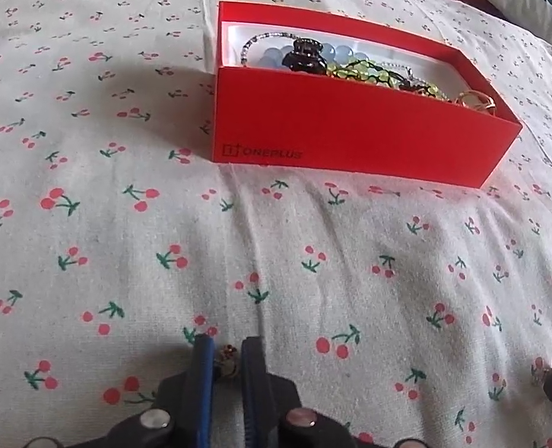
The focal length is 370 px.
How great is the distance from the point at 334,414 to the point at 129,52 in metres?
0.26

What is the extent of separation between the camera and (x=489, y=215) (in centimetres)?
19.0

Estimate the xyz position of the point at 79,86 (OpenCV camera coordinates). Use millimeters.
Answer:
(-124, -93, 203)

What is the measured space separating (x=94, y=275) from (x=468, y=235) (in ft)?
0.58

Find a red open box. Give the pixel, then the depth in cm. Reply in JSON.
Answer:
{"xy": [359, 145], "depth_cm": 18.2}

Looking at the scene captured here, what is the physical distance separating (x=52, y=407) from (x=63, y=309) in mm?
36

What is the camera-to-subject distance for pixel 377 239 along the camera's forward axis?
0.534 feet

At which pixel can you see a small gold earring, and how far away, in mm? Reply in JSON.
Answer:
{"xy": [228, 360], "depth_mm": 113}

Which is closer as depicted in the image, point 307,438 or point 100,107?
point 307,438

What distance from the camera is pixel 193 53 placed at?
0.812 ft

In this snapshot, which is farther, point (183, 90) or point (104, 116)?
point (183, 90)

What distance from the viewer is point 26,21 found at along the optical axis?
259 millimetres

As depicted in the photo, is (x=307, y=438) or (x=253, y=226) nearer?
(x=307, y=438)

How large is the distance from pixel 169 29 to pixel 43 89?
0.12 m

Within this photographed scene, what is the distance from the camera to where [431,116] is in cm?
17.0

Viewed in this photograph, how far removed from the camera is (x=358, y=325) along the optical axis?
134 mm

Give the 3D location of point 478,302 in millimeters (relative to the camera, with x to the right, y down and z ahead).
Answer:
(96, 34, 149)

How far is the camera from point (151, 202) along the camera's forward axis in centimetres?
14.8

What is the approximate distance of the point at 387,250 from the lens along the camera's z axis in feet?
0.52
